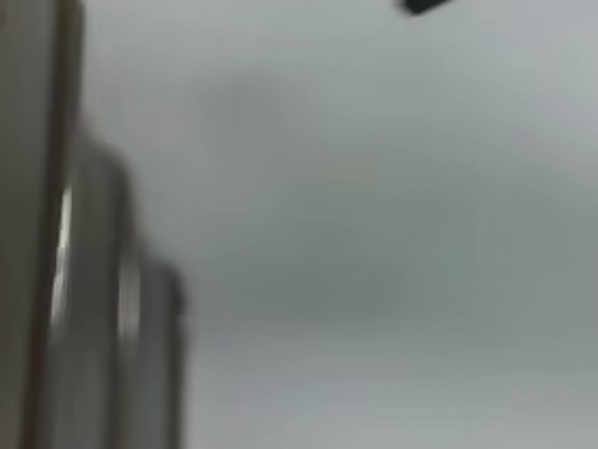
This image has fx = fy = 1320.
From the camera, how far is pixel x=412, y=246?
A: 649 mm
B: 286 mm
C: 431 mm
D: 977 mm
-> C
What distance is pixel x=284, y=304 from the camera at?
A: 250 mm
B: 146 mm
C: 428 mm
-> C
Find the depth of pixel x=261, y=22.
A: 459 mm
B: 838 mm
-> A
